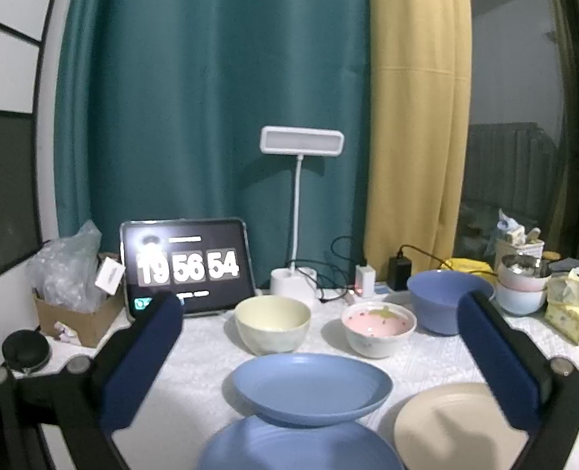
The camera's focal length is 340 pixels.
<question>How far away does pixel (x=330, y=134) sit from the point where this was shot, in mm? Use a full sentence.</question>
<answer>Relative to the camera, pixel (x=330, y=134) sits at a depth of 590 millimeters.</answer>
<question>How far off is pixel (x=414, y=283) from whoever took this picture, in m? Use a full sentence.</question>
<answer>The range from the camera to pixel (x=414, y=283) is 0.598 meters.</answer>
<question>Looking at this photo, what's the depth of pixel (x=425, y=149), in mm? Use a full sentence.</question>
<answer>Pixel (x=425, y=149) has a depth from the camera of 631 millimeters.</answer>
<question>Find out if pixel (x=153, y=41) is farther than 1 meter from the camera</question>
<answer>no</answer>
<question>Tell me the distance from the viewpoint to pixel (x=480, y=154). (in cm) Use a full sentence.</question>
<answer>The range from the camera to pixel (x=480, y=154) is 105.9 centimeters.</answer>
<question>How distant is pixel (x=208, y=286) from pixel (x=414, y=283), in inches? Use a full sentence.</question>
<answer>Between pixel (x=414, y=283) and pixel (x=208, y=286), the distance is 15.3 inches.</answer>
